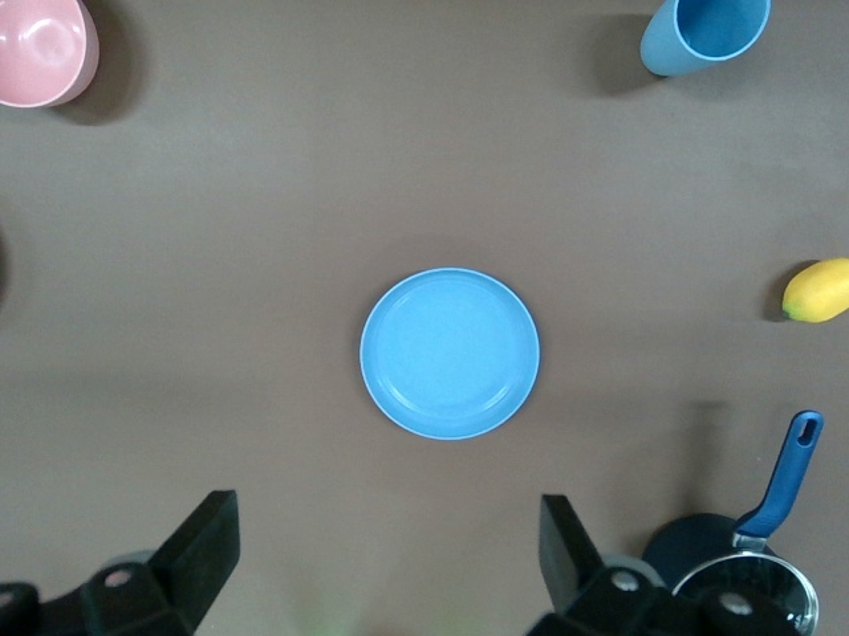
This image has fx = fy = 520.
### How deep is the blue plate located at (450,353) relative to the fingertips, in the gripper's pointing direction?
roughly 422mm

### am i left of the blue plate located at (450,353)
yes

